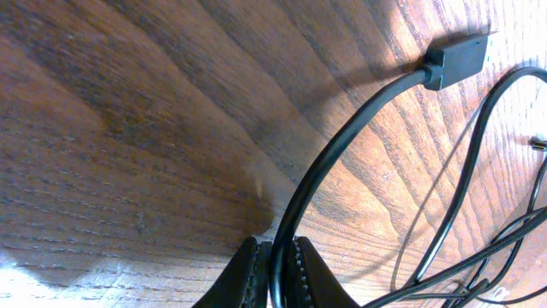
Give the range difference of the spot at pixel <509, 131> relative to the spot at pixel <216, 68>. Measure in metres.
0.123 metres
What's the distance from my viewpoint to the spot at pixel <213, 129>? Measure in metres.
0.068 metres
What's the length of the vector from the spot at pixel <509, 131> to the spot at pixel <179, 281>? Measure in metres.
0.218 metres
Compare the depth of the spot at pixel <54, 84> and the spot at pixel <179, 281>. Which is farther?
the spot at pixel <179, 281>
Find the depth of the spot at pixel <367, 275>. Measure in metres.
0.165 metres
